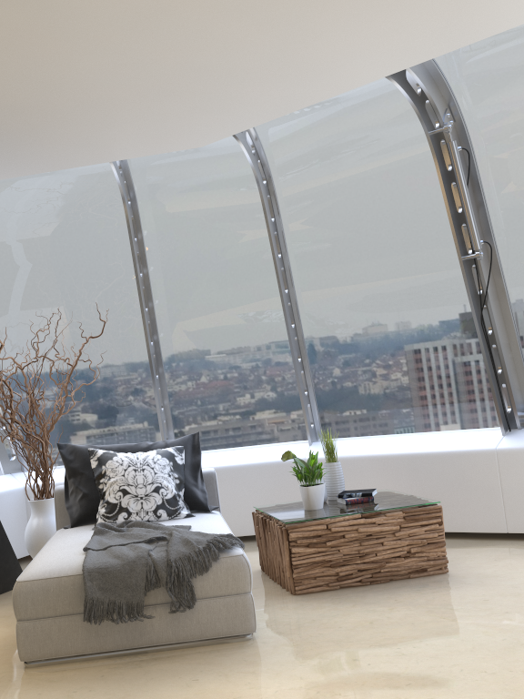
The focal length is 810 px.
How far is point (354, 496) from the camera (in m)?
5.168
